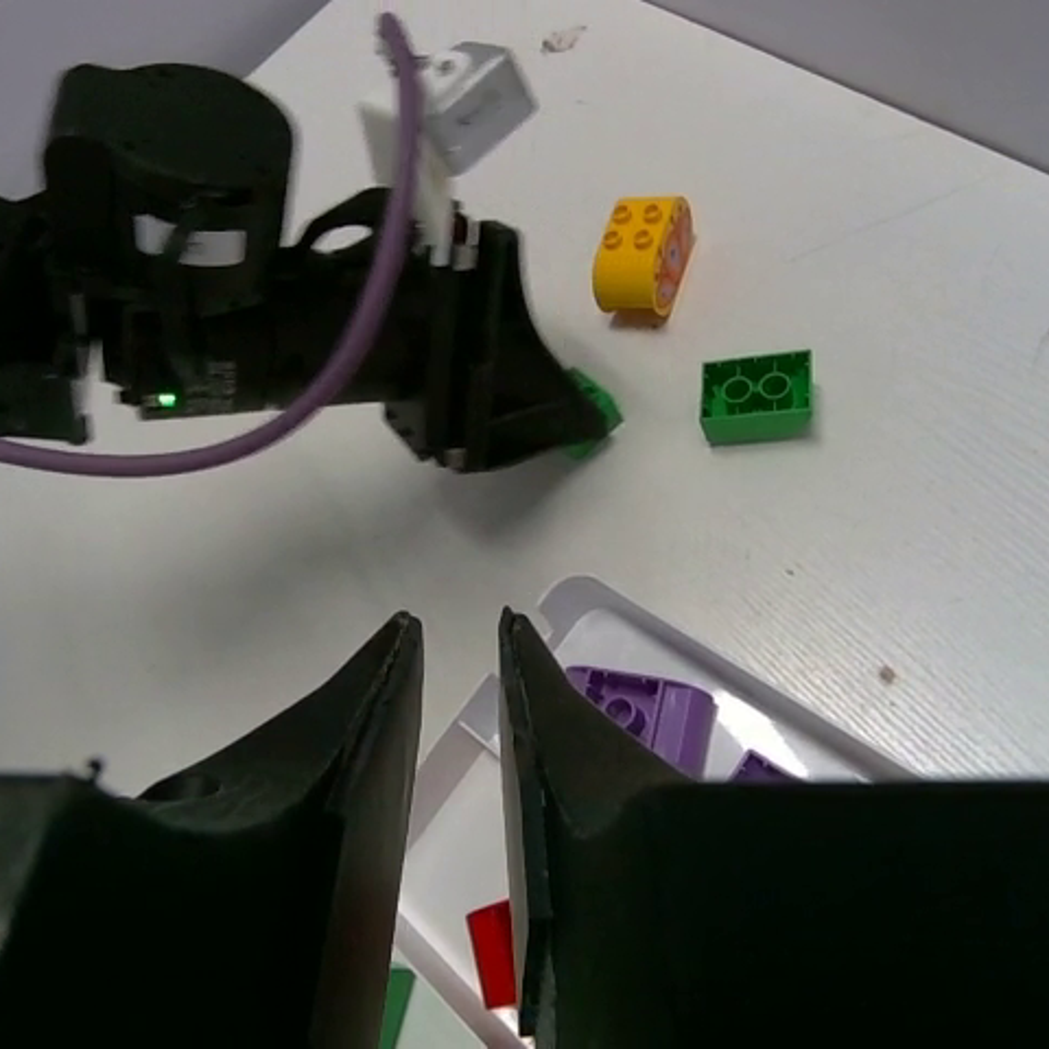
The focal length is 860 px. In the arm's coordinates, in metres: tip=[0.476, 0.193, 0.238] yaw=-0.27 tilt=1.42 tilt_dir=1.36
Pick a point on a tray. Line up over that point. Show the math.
Tray: pixel (455, 868)
Spot straight below the gripper: (694, 848)
Offset right in the image ≈ -0.099 m
Offset up in the image ≈ -0.002 m
Image right, in the arm's axes = (cos(yaw), sin(yaw)) = (cos(-0.27), sin(-0.27)) = (0.964, -0.267)
Image up, in the arm's axes = (-sin(yaw), cos(yaw)) = (0.267, 0.964)
Move = offset right · image right + offset up · image up = -0.099 · (0.964, -0.267) + (-0.002) · (0.267, 0.964) = (-0.096, 0.025) m
Target = tip + move = (0.476, 0.193) + (-0.096, 0.025) = (0.380, 0.218) m
Length of the move = √((-0.096)² + 0.025²) = 0.099 m
Lined up to begin with (within 0.02 m)? 0.099 ≥ 0.02, so no
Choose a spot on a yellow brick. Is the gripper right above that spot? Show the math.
Yellow brick: pixel (650, 234)
Spot straight below the gripper: (694, 848)
Offset right in the image ≈ 0.018 m, ignoring height (the point only appears left of the landing spot because of the viewpoint)
Offset up in the image ≈ 0.272 m
Image right, in the arm's axes = (cos(yaw), sin(yaw)) = (cos(-0.27), sin(-0.27)) = (0.964, -0.267)
Image up, in the arm's axes = (-sin(yaw), cos(yaw)) = (0.267, 0.964)
Move = offset right · image right + offset up · image up = 0.018 · (0.964, -0.267) + 0.272 · (0.267, 0.964) = (0.090, 0.257) m
Target = tip + move = (0.476, 0.193) + (0.090, 0.257) = (0.566, 0.450) m
Length of the move = √(0.090² + 0.257²) = 0.272 m
Lined up (within 0.02 m)? 0.272 ≥ 0.02, so no
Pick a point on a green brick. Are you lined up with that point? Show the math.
Green brick: pixel (755, 398)
Spot straight below the gripper: (694, 848)
Offset right in the image ≈ 0.050 m
Offset up in the image ≈ 0.185 m
Image right, in the arm's axes = (cos(yaw), sin(yaw)) = (cos(-0.27), sin(-0.27)) = (0.964, -0.267)
Image up, in the arm's axes = (-sin(yaw), cos(yaw)) = (0.267, 0.964)
Move = offset right · image right + offset up · image up = 0.050 · (0.964, -0.267) + 0.185 · (0.267, 0.964) = (0.098, 0.165) m
Target = tip + move = (0.476, 0.193) + (0.098, 0.165) = (0.574, 0.358) m
Length of the move = √(0.098² + 0.165²) = 0.192 m
Lined up (within 0.02 m)? 0.192 ≥ 0.02, so no
